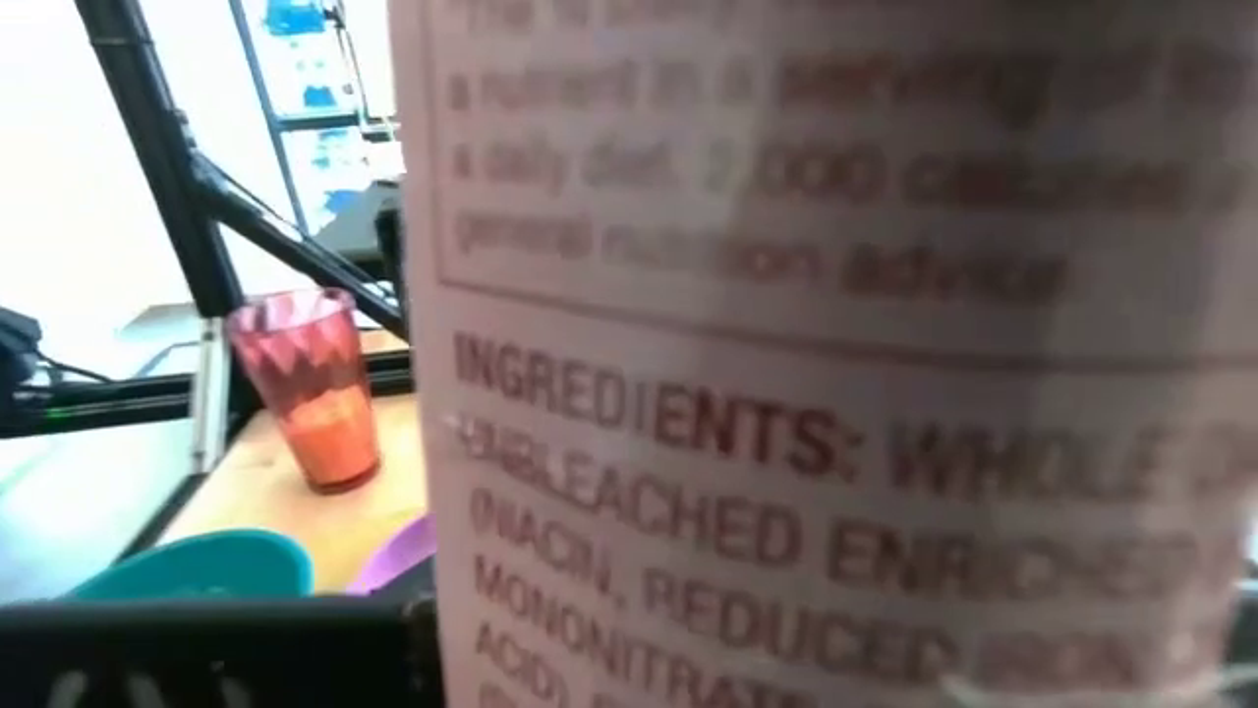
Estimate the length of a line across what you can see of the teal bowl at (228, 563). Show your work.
True span ~ 11.8 cm
Edges: (114, 566), (308, 562)
Apparent span = sqrt((308 - 114)**2 + (566 - 562)**2) = 194 px
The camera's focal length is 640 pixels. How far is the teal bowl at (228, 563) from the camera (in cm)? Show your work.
Depth = focal length * true span / apparent span = 640 * 11.8 / 194 = 38.9 cm
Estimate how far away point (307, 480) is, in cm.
54.1
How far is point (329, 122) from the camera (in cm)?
309.0
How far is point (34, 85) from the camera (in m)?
2.39
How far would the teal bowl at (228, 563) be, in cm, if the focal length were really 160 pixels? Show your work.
Depth = focal length * true span / apparent span = 160 * 11.8 / 194 = 9.7 cm
